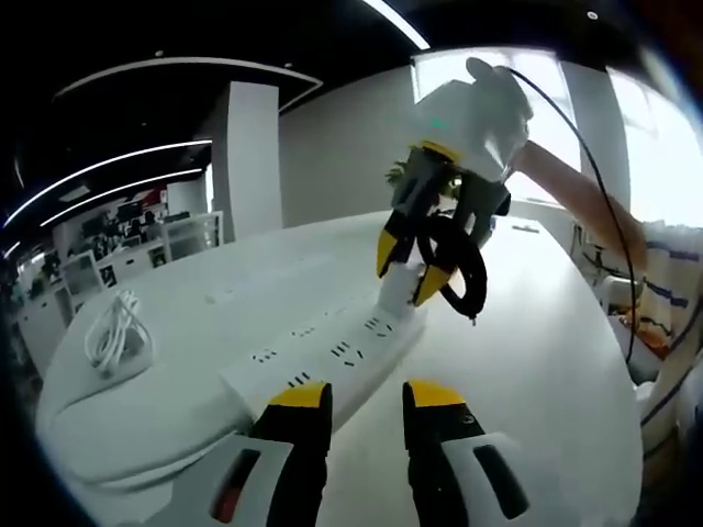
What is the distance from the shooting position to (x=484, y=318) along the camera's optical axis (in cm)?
25.3

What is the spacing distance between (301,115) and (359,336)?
3787 millimetres

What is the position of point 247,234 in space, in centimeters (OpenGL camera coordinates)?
(-138.1, 49.8, -255.8)

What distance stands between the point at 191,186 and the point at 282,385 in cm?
594.3

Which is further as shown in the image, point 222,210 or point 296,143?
point 296,143

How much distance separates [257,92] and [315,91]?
889 millimetres

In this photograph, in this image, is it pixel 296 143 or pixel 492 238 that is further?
pixel 296 143

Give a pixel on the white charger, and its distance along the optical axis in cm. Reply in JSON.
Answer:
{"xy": [398, 292], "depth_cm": 21.6}

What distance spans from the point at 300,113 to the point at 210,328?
375.6cm

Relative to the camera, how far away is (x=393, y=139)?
7.413 ft

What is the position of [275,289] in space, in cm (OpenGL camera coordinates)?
(-14.6, -2.4, -37.5)

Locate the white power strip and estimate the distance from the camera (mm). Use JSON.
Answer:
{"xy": [331, 354], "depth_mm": 171}

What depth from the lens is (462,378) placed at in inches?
6.74

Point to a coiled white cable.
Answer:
[116,334]

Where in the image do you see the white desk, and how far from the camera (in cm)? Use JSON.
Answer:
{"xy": [537, 351], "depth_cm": 18.2}

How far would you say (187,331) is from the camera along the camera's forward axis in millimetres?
242

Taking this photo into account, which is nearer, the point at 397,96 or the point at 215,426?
the point at 215,426

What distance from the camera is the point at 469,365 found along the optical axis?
0.606 feet

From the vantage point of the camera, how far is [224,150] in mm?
2104

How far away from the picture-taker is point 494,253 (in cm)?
52.5

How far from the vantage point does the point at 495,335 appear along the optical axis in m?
0.221
